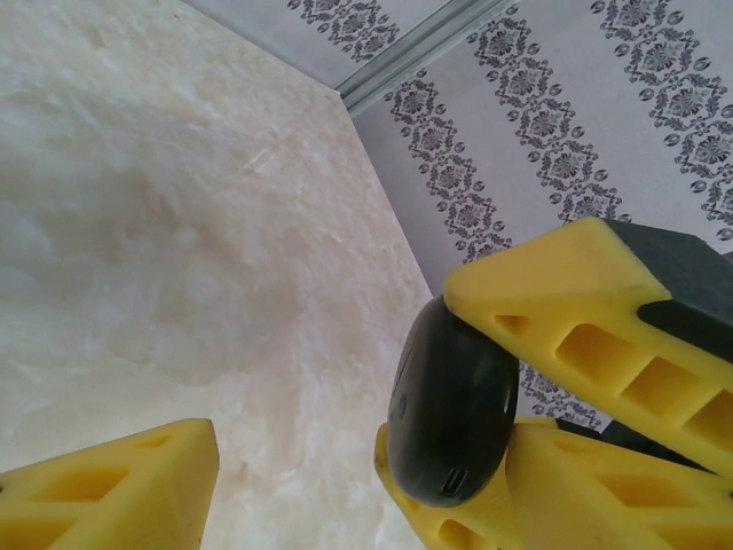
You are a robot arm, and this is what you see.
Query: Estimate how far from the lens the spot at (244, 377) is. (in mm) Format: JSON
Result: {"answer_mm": 246}
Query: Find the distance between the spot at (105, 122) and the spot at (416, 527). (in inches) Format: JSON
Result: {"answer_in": 9.7}
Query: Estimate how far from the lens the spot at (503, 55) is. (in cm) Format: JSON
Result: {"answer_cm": 57.4}
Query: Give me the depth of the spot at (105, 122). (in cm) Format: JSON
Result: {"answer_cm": 24.1}
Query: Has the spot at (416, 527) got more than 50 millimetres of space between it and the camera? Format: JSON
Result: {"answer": true}
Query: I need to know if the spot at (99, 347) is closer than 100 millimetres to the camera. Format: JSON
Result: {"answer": false}
